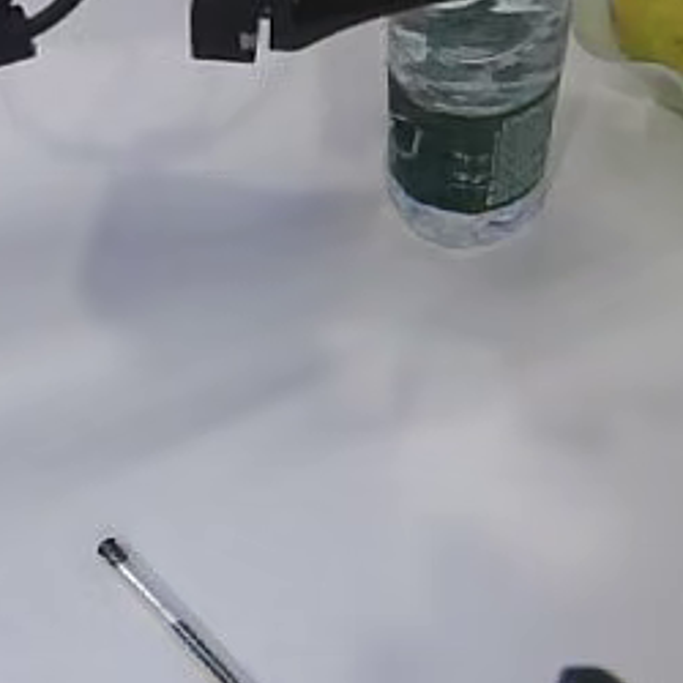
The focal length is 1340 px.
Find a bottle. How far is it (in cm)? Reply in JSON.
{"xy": [474, 86], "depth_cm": 44.7}
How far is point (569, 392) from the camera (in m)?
0.49
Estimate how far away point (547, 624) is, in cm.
45.0
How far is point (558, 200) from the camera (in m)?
0.53
